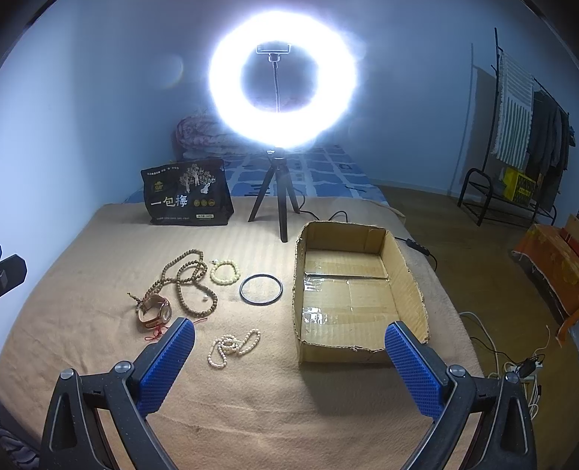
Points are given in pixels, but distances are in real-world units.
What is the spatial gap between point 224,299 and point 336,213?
0.364 metres

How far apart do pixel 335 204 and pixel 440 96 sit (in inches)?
66.29

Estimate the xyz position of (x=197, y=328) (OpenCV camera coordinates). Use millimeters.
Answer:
(-137, 138, 303)

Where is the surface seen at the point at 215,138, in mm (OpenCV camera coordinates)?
(-399, -537, 1136)

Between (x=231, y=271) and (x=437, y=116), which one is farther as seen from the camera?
(x=437, y=116)

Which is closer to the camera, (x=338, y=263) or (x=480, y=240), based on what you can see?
(x=338, y=263)

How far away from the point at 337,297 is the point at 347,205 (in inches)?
14.52

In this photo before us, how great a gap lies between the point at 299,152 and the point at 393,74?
1.063 metres

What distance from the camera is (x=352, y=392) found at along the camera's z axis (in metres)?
0.228

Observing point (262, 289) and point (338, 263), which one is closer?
point (262, 289)

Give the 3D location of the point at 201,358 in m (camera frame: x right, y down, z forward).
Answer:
(-0.119, 0.164, 0.262)

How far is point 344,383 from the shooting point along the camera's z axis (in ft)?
0.785

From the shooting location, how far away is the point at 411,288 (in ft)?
1.014

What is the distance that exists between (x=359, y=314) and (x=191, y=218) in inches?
17.77

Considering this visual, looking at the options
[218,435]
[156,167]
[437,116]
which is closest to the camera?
[218,435]

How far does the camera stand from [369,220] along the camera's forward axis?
0.596m

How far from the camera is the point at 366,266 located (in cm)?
42.0

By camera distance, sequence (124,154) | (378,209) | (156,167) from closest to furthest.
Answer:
(156,167)
(378,209)
(124,154)

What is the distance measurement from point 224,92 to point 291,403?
0.533 metres

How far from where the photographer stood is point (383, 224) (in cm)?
58.3

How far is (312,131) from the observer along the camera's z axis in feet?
1.394

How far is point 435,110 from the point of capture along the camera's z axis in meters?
1.406

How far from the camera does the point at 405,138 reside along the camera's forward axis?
158.7cm
